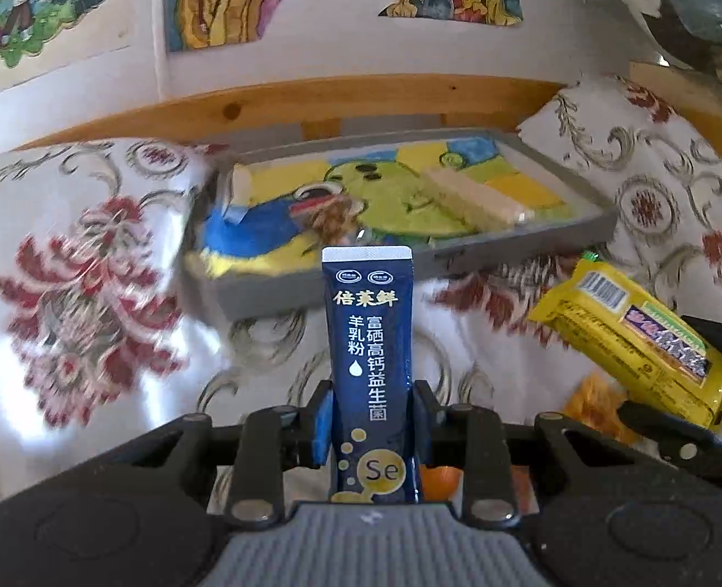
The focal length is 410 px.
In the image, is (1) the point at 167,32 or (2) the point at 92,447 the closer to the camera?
(2) the point at 92,447

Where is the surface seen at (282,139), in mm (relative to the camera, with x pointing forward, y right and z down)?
(472, -98, -189)

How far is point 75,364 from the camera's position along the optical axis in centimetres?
22.1

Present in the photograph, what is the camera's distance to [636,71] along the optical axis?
532 mm

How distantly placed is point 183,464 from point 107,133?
0.483 m

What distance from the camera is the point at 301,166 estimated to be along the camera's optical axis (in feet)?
1.529

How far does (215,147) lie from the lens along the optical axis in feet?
1.475

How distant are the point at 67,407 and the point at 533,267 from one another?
1.170 feet

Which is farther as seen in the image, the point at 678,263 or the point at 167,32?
the point at 167,32

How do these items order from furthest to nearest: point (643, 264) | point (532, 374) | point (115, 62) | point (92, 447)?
point (115, 62), point (643, 264), point (532, 374), point (92, 447)

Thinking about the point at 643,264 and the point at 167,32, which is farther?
the point at 167,32

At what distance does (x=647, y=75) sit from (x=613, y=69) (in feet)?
0.289

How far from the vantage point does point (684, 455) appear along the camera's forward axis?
11.1 centimetres

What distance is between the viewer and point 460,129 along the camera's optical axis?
498 millimetres

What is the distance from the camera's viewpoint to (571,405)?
24.7cm

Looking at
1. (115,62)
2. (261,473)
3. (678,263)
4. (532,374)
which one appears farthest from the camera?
(115,62)

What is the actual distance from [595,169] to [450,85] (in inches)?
8.69

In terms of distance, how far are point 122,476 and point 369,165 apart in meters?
0.460

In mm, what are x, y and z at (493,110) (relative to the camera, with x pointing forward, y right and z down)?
(512, 185, -258)

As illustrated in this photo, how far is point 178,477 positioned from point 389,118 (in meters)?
0.503

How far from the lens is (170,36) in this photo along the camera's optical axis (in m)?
0.418

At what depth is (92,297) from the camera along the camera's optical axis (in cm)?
25.2

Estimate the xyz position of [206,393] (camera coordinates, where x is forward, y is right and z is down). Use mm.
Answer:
(262, -107, 69)
